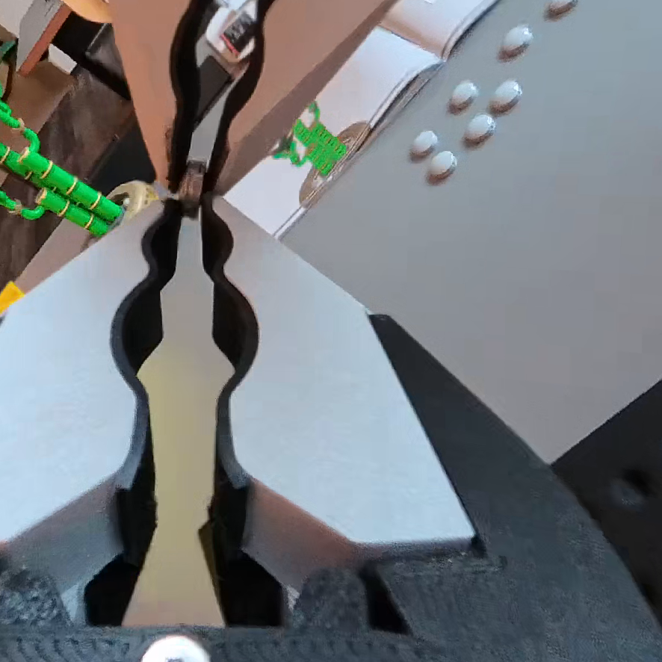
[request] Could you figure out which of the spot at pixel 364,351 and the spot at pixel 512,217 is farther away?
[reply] the spot at pixel 512,217
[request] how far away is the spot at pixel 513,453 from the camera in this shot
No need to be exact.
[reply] 8 cm
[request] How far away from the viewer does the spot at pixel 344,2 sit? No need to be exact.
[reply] 11 cm
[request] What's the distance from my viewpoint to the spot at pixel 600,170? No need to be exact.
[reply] 30 cm
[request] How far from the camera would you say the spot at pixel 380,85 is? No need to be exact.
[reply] 42 cm
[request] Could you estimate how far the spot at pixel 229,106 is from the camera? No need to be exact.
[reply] 13 cm
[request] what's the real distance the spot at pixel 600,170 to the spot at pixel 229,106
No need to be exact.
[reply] 22 cm
